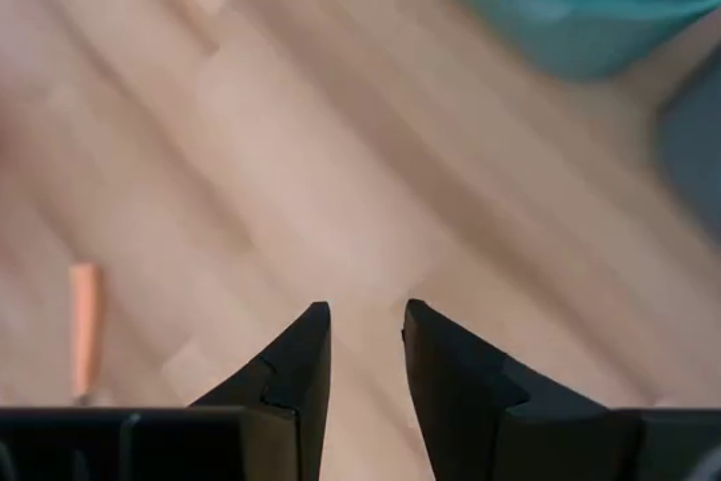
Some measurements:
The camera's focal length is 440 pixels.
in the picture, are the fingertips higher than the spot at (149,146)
no
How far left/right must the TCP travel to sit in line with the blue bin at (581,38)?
11.4 cm to the right
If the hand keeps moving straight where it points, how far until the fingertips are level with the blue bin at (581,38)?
~14.1 cm
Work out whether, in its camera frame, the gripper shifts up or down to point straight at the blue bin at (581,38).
up
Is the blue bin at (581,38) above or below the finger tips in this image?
above
